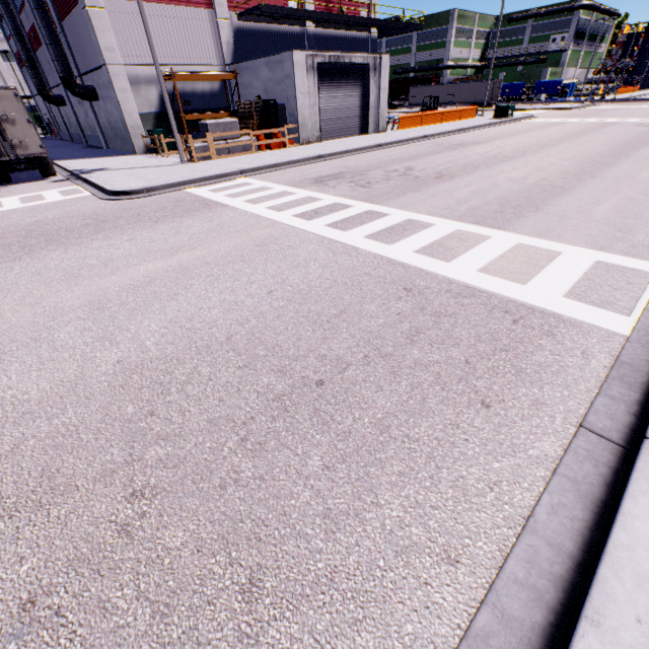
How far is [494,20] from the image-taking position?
69.0m

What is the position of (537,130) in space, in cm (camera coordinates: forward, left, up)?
(2403, -1581, 1438)

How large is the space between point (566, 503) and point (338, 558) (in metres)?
1.82

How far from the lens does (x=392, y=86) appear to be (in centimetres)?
6969

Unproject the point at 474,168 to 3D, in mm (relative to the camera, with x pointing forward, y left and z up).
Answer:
(13672, -6302, 6558)

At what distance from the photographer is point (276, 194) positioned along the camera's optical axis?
38.8 feet

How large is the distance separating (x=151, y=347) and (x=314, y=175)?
39.5 feet

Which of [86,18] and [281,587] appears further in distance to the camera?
[86,18]

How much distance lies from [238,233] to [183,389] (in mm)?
5570

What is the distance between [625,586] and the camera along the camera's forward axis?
1.92 metres

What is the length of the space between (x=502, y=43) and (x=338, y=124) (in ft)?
246

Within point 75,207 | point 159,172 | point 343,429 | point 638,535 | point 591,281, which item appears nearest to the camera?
point 638,535

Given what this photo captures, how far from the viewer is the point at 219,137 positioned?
717 inches

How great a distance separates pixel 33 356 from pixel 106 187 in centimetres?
1154

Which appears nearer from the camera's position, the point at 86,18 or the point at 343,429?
the point at 343,429

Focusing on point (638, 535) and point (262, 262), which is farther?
point (262, 262)

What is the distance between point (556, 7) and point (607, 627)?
310ft

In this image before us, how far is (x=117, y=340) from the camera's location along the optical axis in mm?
4785

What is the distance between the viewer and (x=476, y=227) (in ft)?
25.8

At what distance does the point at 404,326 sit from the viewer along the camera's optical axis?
4.69 metres

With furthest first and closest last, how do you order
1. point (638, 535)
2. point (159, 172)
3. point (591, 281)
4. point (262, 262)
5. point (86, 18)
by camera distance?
point (86, 18) > point (159, 172) > point (262, 262) > point (591, 281) > point (638, 535)

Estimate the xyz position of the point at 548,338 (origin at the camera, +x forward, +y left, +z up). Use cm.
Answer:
(429, -296, -18)

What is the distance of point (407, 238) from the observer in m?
7.50
